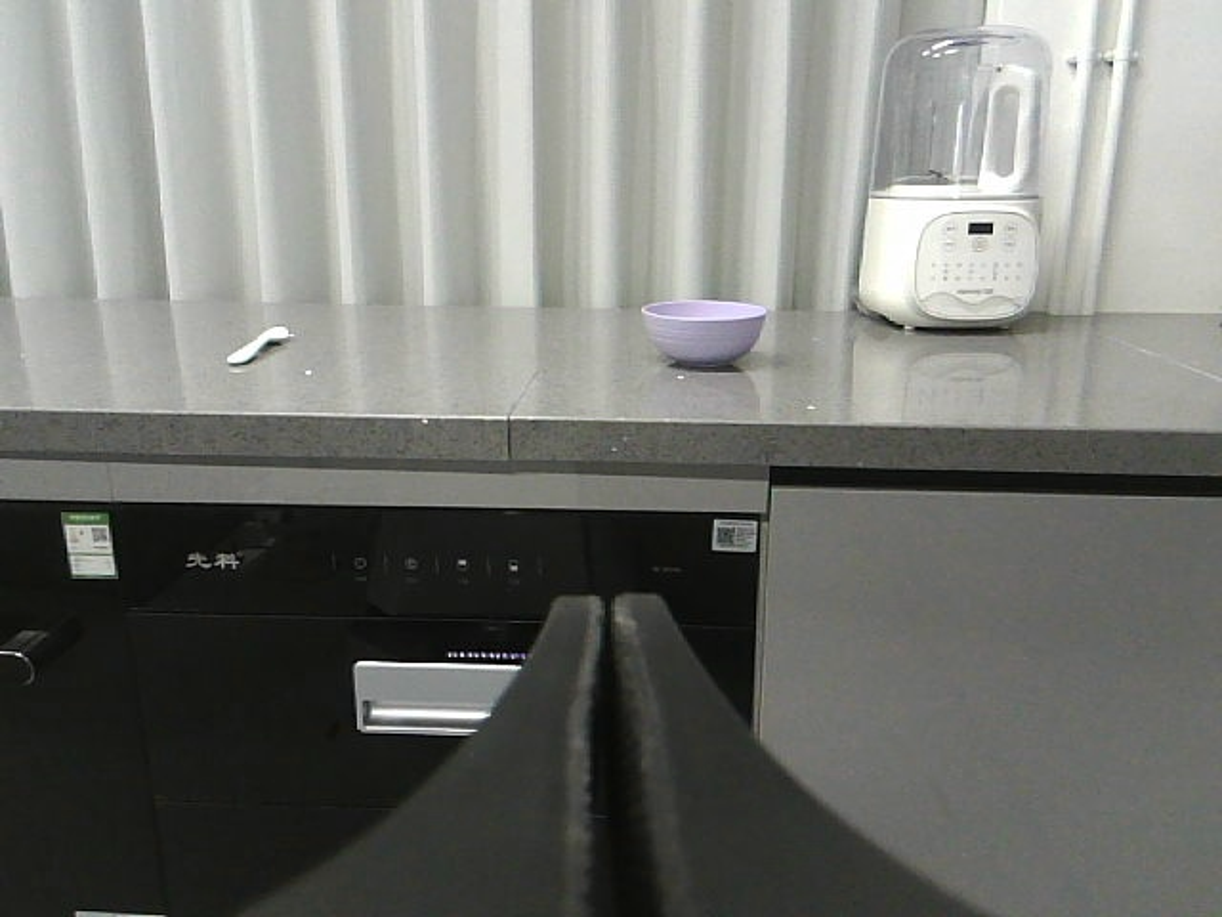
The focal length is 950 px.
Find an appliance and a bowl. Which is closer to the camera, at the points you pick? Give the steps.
Appliance: at (951, 211), depth ≈ 116.3 cm
Bowl: at (697, 333), depth ≈ 97.1 cm
Depths: 97.1 < 116.3
Closer: bowl
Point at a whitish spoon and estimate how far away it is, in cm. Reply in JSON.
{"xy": [277, 333], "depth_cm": 113.8}
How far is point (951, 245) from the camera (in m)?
1.169
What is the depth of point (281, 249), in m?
1.455
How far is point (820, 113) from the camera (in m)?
1.364
